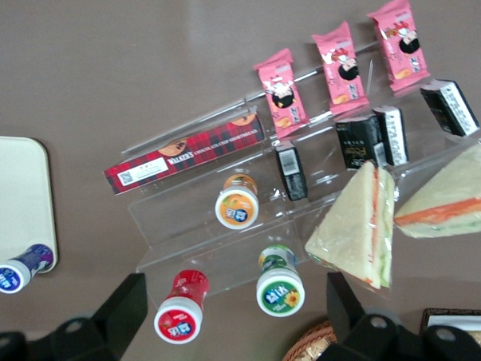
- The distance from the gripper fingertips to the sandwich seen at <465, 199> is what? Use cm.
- 29.7 centimetres away.
